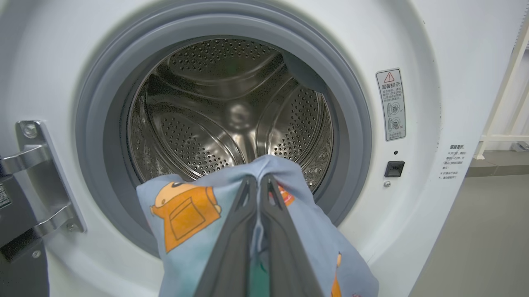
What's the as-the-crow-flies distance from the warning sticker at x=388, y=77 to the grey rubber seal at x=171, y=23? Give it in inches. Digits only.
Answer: 8.3
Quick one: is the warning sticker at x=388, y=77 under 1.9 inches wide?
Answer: Yes.
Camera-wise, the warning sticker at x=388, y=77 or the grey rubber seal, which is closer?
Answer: grey rubber seal
